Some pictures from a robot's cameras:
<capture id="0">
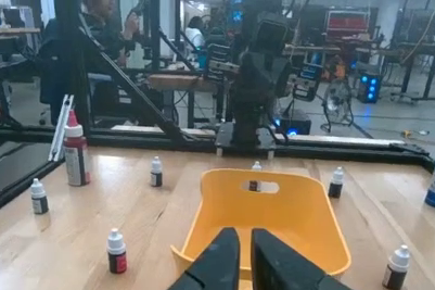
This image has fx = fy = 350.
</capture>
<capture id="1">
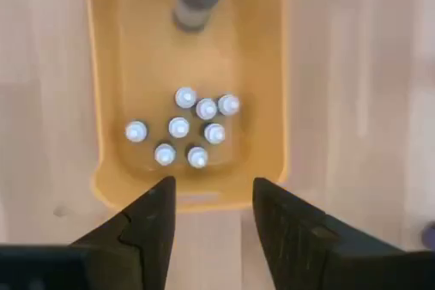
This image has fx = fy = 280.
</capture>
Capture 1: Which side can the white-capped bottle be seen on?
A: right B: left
B
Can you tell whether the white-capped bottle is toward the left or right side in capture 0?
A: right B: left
B
